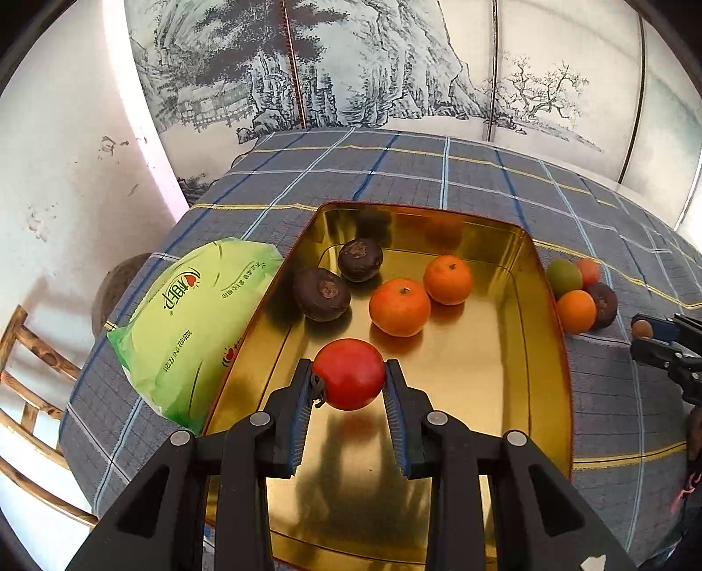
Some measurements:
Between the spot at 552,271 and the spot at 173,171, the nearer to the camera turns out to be the spot at 552,271.
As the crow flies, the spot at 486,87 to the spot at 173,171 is 982 mm.
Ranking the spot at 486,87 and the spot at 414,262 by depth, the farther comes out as the spot at 486,87.
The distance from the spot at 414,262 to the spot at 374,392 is 151 mm.
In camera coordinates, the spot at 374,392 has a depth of 108 mm.
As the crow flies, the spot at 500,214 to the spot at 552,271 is 123 mm.
